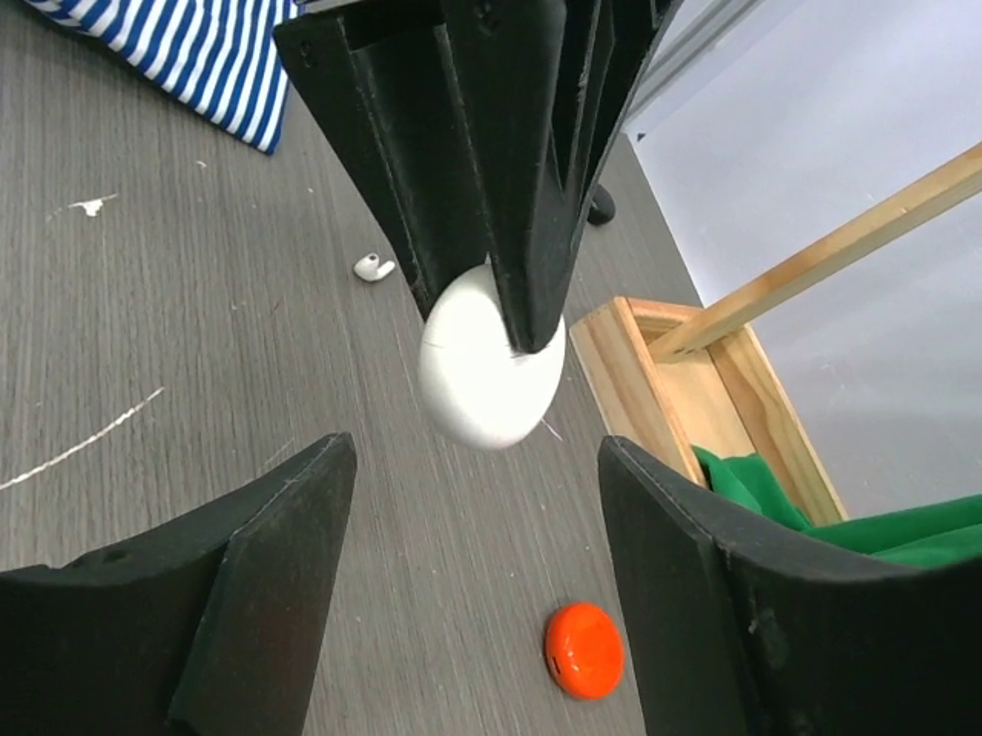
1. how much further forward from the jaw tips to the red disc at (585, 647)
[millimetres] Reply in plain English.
To be level with the red disc at (585, 647), the gripper must still advance 12 mm.
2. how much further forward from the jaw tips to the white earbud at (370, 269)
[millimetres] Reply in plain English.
To be level with the white earbud at (370, 269), the gripper must still advance 199 mm.
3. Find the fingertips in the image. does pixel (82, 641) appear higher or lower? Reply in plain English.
Pixel (82, 641) is lower in the image.
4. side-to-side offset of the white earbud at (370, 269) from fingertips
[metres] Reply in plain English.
Measured left/right from the fingertips, the white earbud at (370, 269) sits 0.07 m left.
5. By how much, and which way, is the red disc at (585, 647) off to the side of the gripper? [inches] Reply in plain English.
In the left-right direction, the red disc at (585, 647) is displaced from the claw by 2 in right.
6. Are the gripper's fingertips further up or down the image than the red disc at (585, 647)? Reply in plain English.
The gripper's fingertips are further up in the image.
